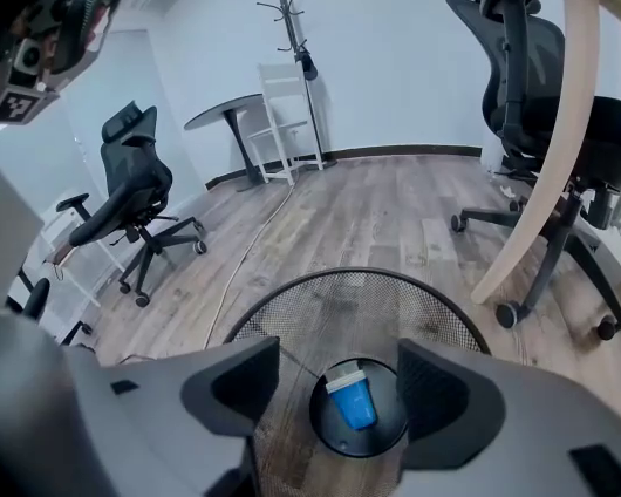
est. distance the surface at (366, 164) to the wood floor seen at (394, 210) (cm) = 79.4
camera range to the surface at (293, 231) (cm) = 78.4
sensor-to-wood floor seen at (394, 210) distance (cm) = 71.7
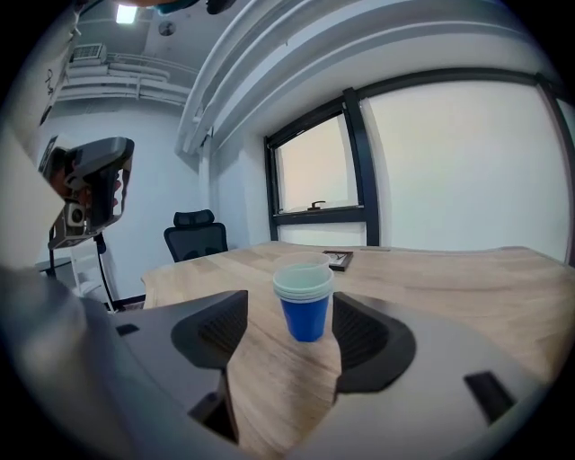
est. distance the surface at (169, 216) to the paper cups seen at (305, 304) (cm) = 209.9
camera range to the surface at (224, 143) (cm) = 150.3
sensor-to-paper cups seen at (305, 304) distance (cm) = 12.7
